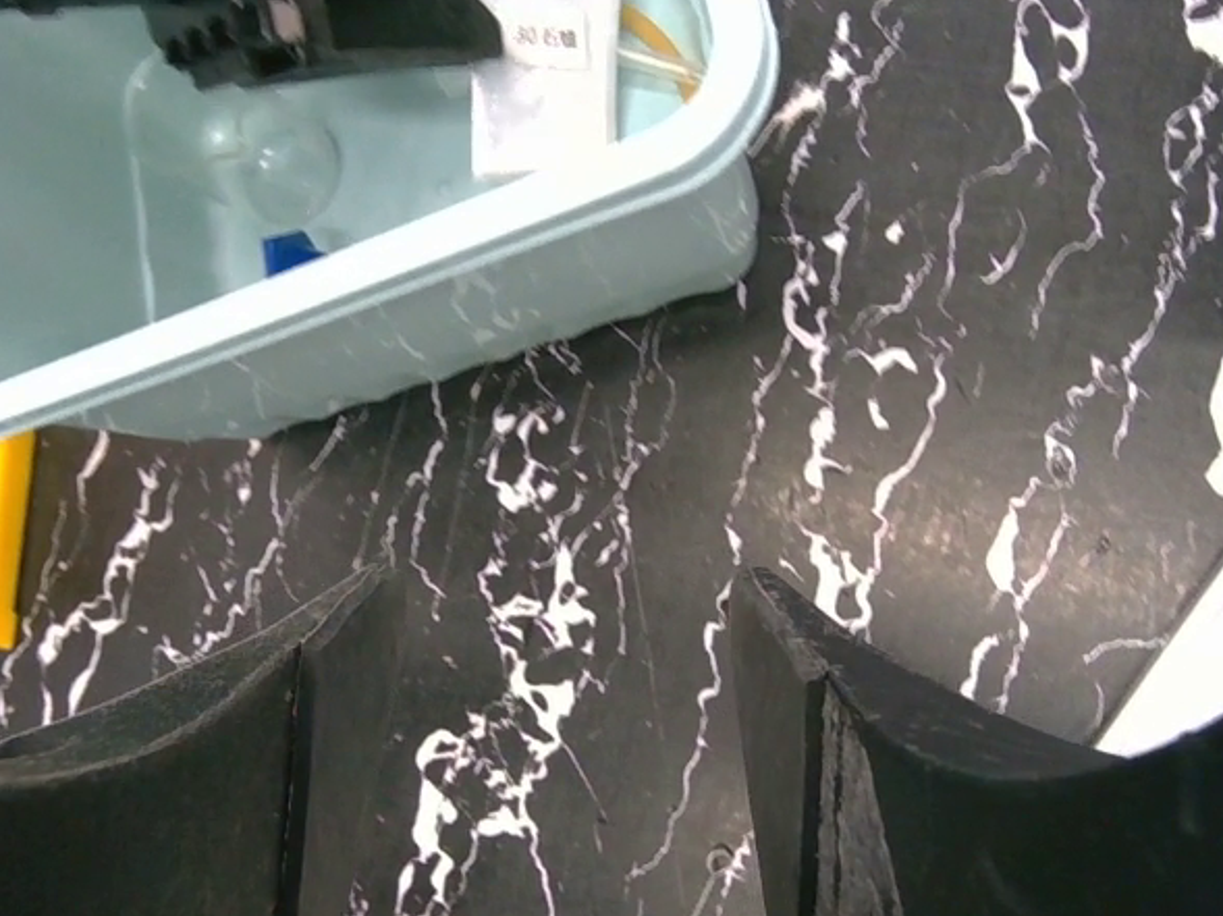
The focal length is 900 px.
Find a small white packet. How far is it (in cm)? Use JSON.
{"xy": [542, 90], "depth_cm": 34.7}
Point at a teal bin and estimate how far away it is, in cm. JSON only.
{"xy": [77, 304], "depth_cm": 35.1}
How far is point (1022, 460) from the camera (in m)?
0.306
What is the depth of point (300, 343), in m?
0.277
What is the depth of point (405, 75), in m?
0.404
